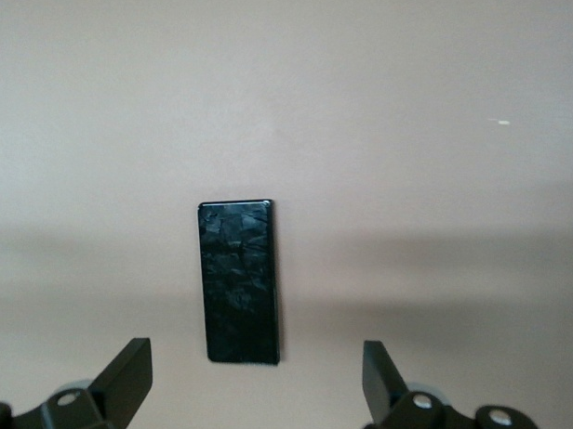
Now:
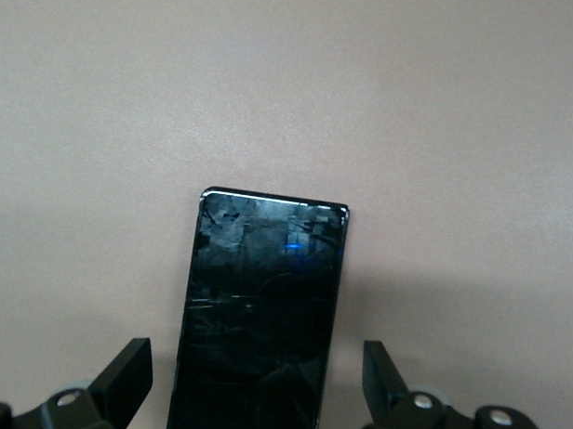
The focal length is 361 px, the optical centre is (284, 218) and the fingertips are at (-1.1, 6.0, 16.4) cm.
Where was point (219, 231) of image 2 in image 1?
[209, 224]
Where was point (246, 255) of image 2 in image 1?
[224, 234]
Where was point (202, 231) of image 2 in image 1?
[201, 226]
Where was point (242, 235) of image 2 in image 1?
[220, 224]
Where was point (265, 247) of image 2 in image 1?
[232, 228]
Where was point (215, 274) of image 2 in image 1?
[212, 246]
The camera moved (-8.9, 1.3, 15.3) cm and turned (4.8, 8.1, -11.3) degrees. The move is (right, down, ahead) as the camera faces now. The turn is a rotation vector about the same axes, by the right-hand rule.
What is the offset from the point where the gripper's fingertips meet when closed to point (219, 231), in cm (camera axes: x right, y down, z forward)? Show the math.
Same point in image 1: (209, 224)
Lens distortion: small
With the camera's turn undone = (209, 224) rotated by (-4.8, -8.1, 11.3) degrees = (151, 234)
Shift in x = 151 - 219 = -68 px
Pixels from centre = 151 - 284 = -133 px
Depth = (focal length · move right - pixels from centre · move ahead) / shift = (361 · (-8.9) - (-133) · 15.3) / (-68) = (-3212.9 - (-2034.9)) / (-68) = -1178 / (-68) = 17.3 cm
Right of the camera = (x - centre x) · depth / focal length = (219 - 284) · 17.3 / 361 = -3.1 cm
Down from the camera = (y - centre y) · depth / focal length = (231 - 218) · 17.3 / 361 = 0.6 cm
From the fingertips = (right, down, depth) - fingertips = (-3.1, 0.6, 17.3) - (-1.1, 6.0, 16.4) = (-2.0, -5.4, 0.9) cm
Would the fingertips close on that exact spot? no
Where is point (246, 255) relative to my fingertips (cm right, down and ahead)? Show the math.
Same point in image 1: (224, 234)
Lens distortion: small
With the camera's turn undone = (224, 234) rotated by (-4.8, -8.1, 11.3) degrees = (165, 248)
Shift in x = 165 - 246 = -81 px
Pixels from centre = 165 - 284 = -119 px
Depth = (focal length · move right - pixels from centre · move ahead) / shift = (361 · (-8.9) - (-119) · 15.3) / (-81) = (-3212.9 - (-1820.7)) / (-81) = -1392.2 / (-81) = 17.2 cm
Right of the camera = (x - centre x) · depth / focal length = (246 - 284) · 17.2 / 361 = -1.8 cm
Down from the camera = (y - centre y) · depth / focal length = (255 - 218) · 17.2 / 361 = 1.8 cm
From the fingertips = (right, down, depth) - fingertips = (-1.8, 1.8, 17.2) - (-1.1, 6.0, 16.4) = (-0.7, -4.2, 0.8) cm
Would the fingertips close on that exact spot? no
